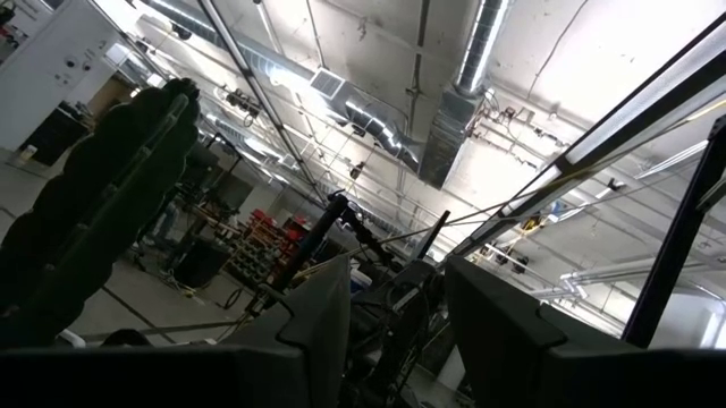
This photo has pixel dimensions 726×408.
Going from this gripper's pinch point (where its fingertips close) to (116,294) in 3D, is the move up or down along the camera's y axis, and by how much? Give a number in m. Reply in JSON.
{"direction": "down", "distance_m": 0.615}

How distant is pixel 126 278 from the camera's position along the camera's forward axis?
3069 mm

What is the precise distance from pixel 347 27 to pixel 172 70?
3259mm

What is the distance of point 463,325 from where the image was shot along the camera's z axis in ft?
0.295

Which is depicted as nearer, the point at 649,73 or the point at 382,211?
the point at 649,73

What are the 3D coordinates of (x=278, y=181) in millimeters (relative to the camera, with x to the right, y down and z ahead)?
(-1201, -353, 5032)

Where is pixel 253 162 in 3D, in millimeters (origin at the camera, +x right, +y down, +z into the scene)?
(-1533, -613, 4991)

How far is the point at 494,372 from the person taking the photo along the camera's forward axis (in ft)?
0.245

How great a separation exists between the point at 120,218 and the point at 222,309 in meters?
3.821

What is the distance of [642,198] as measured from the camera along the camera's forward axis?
2712mm

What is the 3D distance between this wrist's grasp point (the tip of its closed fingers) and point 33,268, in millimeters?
262

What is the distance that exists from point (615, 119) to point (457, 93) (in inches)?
39.37

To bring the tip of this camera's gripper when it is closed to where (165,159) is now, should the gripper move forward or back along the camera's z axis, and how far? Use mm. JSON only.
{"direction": "forward", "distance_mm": 164}

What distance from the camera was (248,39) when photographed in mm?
3565

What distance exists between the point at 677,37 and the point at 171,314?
363.6 centimetres

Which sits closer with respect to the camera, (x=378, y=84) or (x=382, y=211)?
(x=378, y=84)

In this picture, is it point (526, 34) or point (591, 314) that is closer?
point (526, 34)

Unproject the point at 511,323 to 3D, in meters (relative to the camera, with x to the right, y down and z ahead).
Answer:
(0.027, 0.021, 0.068)

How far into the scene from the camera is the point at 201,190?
4.379 metres

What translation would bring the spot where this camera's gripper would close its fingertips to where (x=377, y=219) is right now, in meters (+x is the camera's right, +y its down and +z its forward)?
(0.146, 0.147, 5.132)

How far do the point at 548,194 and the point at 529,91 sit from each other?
711 mm

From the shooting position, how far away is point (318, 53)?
3404 mm

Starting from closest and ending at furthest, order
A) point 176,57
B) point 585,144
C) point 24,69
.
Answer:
point 585,144 < point 24,69 < point 176,57

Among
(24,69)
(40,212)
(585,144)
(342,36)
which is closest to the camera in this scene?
(40,212)

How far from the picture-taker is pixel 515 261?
14.612 feet

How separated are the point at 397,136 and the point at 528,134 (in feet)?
3.777

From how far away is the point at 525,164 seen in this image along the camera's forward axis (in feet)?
10.103
